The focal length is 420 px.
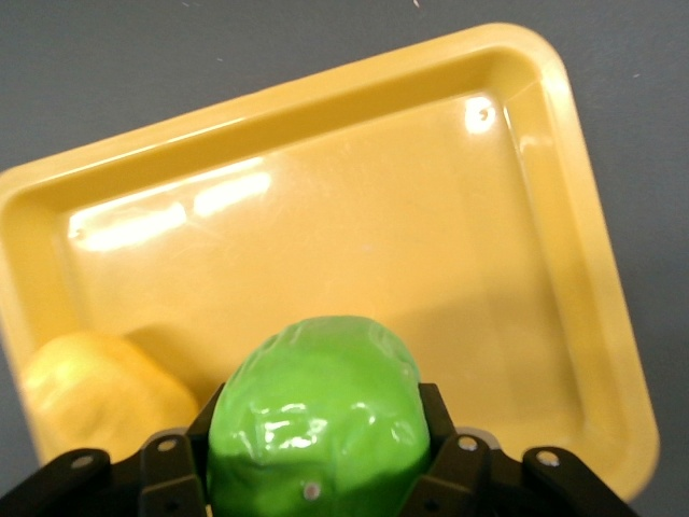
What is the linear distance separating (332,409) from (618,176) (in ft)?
0.742

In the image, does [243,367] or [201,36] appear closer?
[243,367]

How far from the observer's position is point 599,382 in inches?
9.04

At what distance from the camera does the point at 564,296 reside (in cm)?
23.7

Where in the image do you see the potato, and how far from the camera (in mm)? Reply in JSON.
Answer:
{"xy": [92, 393], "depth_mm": 198}

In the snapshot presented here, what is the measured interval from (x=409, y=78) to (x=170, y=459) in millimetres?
207

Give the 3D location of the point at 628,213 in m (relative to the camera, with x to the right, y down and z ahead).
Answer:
(0.163, -0.027, 0.240)

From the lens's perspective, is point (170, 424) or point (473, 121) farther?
point (473, 121)

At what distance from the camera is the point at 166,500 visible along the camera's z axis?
0.085 meters

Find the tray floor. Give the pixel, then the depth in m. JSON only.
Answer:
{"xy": [431, 237], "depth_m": 0.244}

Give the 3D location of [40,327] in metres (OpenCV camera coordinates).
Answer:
(-0.172, 0.038, 0.231)

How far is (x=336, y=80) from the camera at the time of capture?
0.727 feet

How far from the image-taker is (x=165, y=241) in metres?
0.250

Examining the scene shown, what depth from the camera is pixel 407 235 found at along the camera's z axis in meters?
0.245

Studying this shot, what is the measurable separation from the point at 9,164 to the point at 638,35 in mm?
381

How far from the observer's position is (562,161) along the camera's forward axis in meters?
0.214

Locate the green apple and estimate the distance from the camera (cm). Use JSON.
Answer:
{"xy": [318, 415], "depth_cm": 10.6}

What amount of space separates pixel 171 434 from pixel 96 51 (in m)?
0.240

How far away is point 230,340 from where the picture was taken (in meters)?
0.251

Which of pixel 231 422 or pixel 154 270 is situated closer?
pixel 231 422
